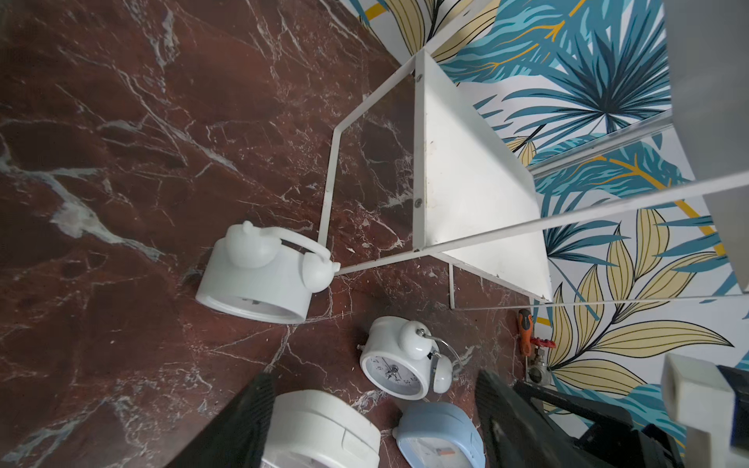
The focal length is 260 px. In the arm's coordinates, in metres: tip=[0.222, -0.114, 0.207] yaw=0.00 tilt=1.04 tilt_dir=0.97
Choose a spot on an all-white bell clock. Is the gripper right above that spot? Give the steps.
All-white bell clock: pixel (404, 364)
Where the gripper would land: (217, 349)
Gap right in the image ≈ 0.154 m
Gap up in the image ≈ -0.017 m
Image right, in the arm's axes = (cos(yaw), sin(yaw)) = (cos(0.00), sin(0.00)) = (1.000, 0.000)
Image up, in the arm's axes = (-sin(yaw), cos(yaw)) = (0.000, 1.000)
Move = gap right × image right + gap up × image up = 0.154 × (1.000, 0.000) + (-0.017) × (0.000, 1.000) = (0.154, -0.017) m
New position = tip + move = (0.222, -0.114) + (0.154, -0.017) = (0.376, -0.131) m
Distance to move = √(0.154² + (-0.017)²) = 0.155 m
Lined up (within 0.02 m)? 0.155 ≥ 0.02, so no
